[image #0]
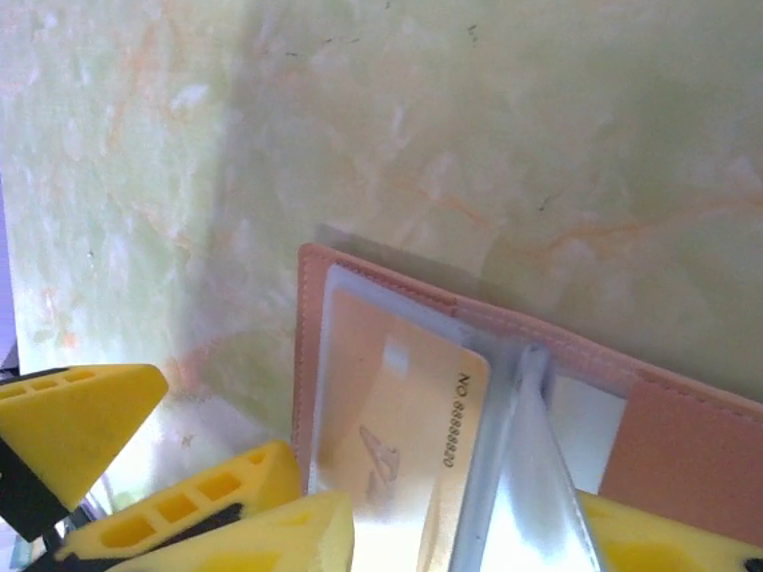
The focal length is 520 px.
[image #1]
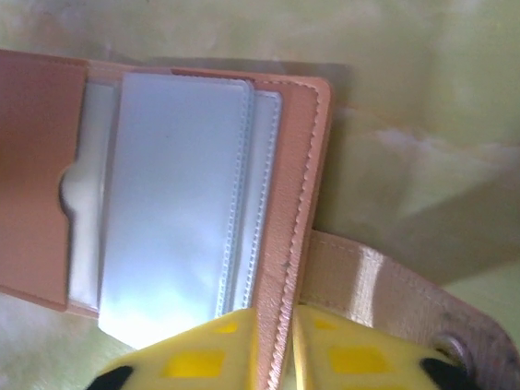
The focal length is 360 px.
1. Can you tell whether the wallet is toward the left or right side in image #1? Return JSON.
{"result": "left"}
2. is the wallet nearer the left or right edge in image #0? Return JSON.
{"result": "right"}
